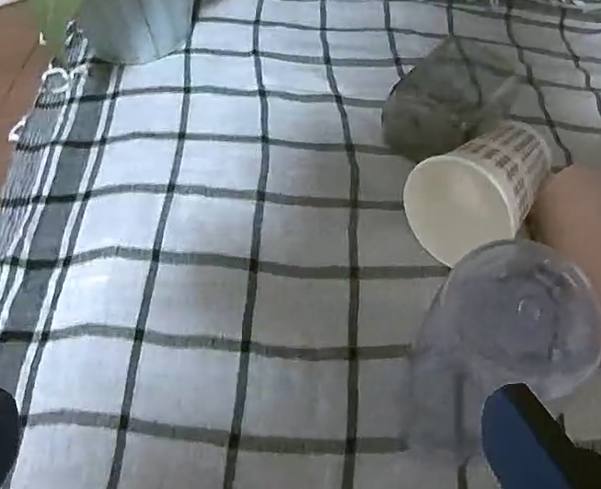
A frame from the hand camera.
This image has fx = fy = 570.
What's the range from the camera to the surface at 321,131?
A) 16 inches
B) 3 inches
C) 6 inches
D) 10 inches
A

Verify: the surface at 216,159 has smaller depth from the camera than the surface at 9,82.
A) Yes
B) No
A

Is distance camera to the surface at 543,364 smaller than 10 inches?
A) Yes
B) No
A

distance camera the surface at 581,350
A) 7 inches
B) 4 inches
A

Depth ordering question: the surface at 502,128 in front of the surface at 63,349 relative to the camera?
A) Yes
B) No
B

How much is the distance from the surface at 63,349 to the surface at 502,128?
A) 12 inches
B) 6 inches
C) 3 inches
A

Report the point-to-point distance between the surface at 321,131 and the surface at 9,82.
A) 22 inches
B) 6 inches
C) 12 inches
C

